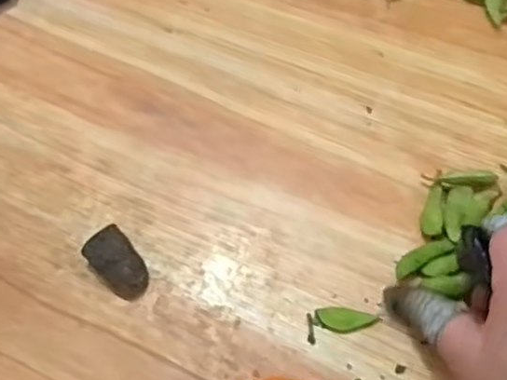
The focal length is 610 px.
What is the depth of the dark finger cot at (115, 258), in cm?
33.3
